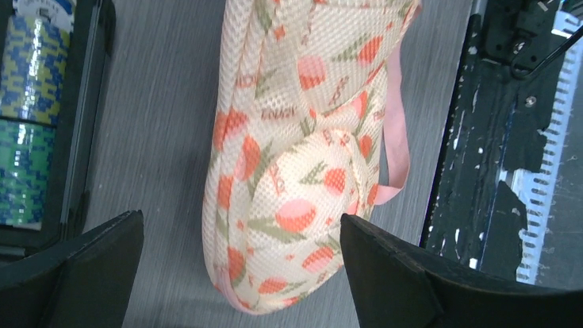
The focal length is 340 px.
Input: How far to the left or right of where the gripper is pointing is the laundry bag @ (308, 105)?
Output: 3.9 cm to the right
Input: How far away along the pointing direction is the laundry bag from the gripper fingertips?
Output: 8.0 cm
